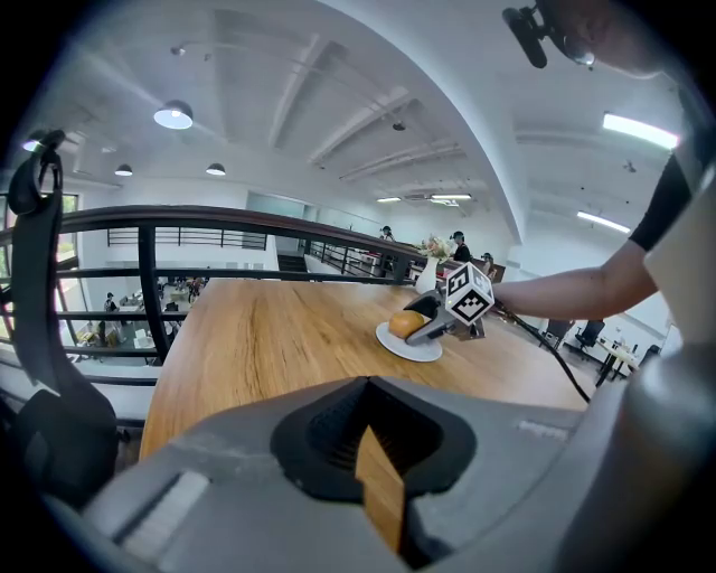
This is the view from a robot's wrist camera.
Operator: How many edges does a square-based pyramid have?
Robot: Eight edges
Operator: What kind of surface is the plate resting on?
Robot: The plate is resting on a wooden tabletop.
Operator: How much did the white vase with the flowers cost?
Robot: The photo can't show what the vase cost, so I can't tell.
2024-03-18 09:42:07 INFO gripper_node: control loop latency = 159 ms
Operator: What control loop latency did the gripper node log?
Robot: The gripper node logged a control loop latency of 159 ms.
Operator: Quick one: how much further out is the surface at column 393, row 167 than the surface at column 246, row 301?
Robot: 3.67 metres
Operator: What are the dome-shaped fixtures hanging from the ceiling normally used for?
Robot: Lighting the room
